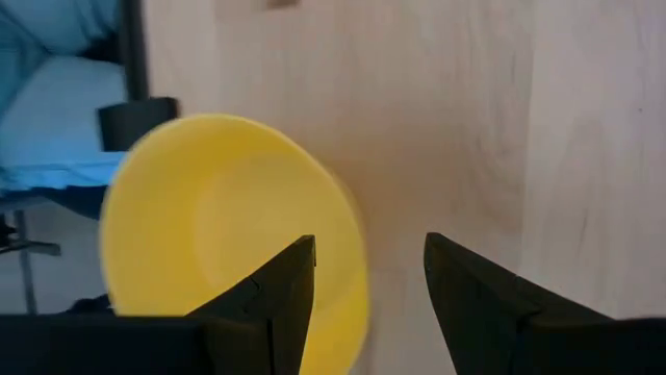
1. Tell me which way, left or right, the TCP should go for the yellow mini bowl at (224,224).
left
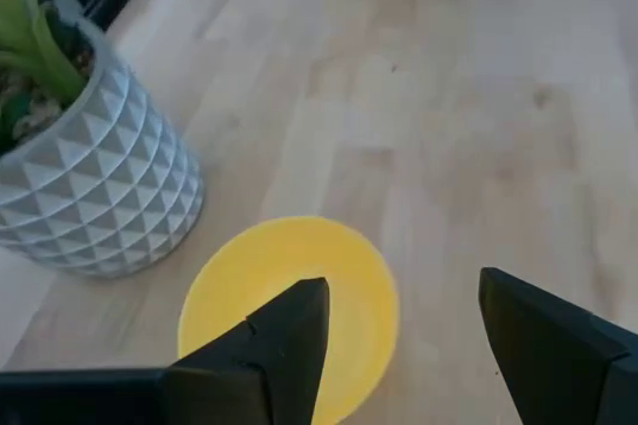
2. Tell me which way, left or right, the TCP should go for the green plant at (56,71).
left
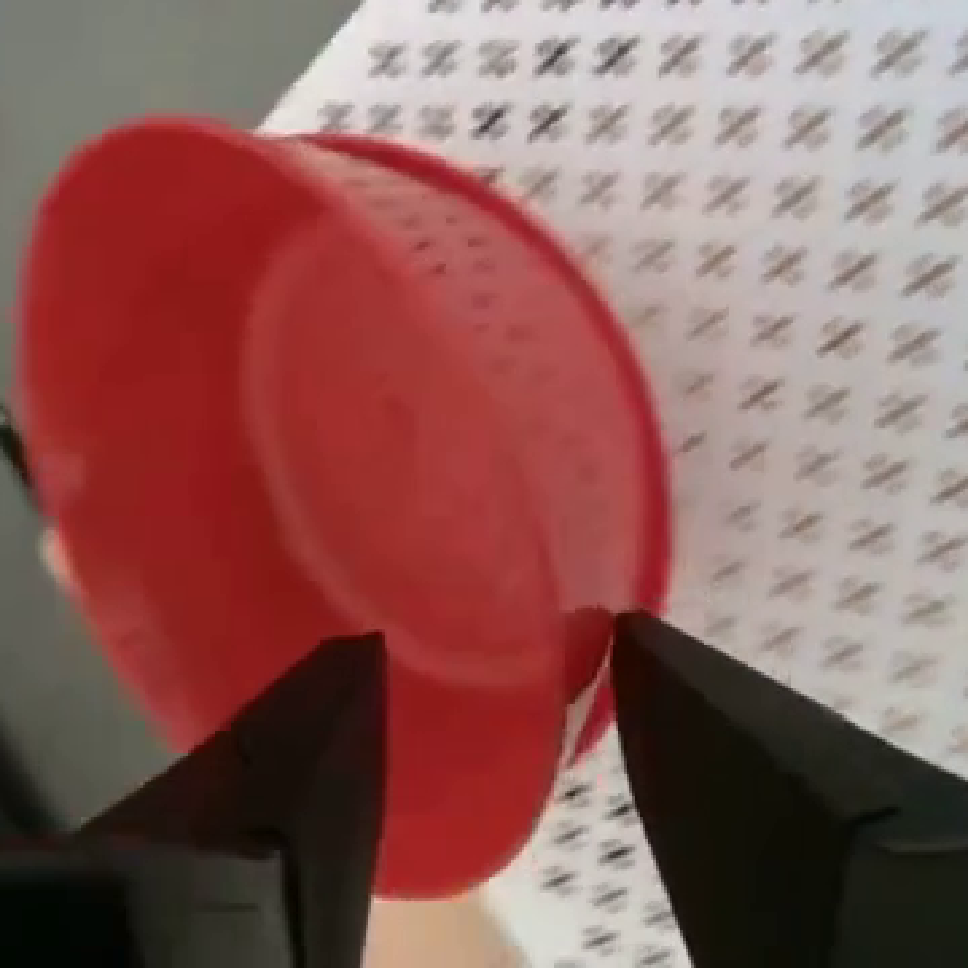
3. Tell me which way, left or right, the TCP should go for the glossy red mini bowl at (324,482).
left
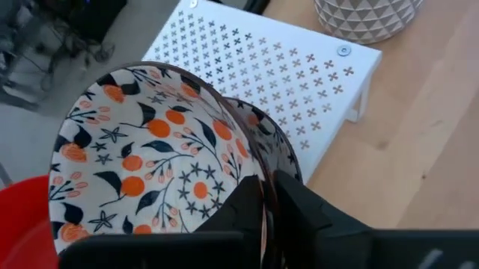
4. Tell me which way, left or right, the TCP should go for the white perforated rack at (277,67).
right
